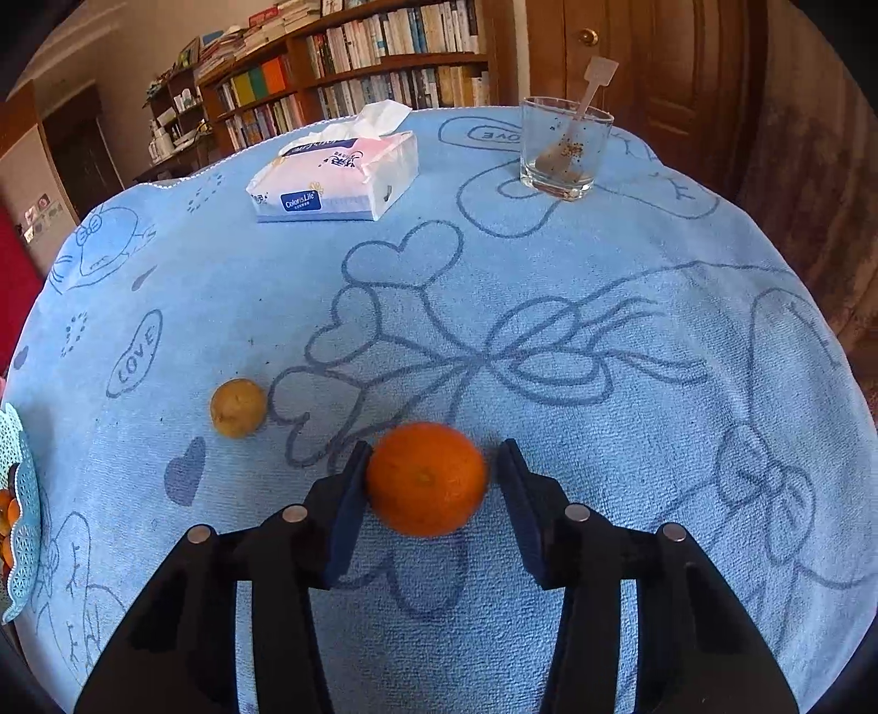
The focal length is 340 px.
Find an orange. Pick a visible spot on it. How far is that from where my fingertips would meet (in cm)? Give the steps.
Where the fingertips would meet: pixel (438, 455), depth ≈ 12.9 cm
Orange: pixel (425, 478), depth ≈ 9.6 cm
Forward = object depth − fingertip depth = 9.6 − 12.9 = -3.3 cm
Right of the fingertips ≈ -0.4 cm
Down from the fingertips ≈ -0.2 cm
Straight-line distance = √(forward² + right² + down²) = √((-3.3)² + (-0.4)² + (-0.2)²) = 3.3 cm
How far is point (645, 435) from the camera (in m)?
0.12
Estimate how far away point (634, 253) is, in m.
0.18
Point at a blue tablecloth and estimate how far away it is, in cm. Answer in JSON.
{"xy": [603, 263], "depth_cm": 18.0}
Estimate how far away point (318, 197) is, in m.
0.22
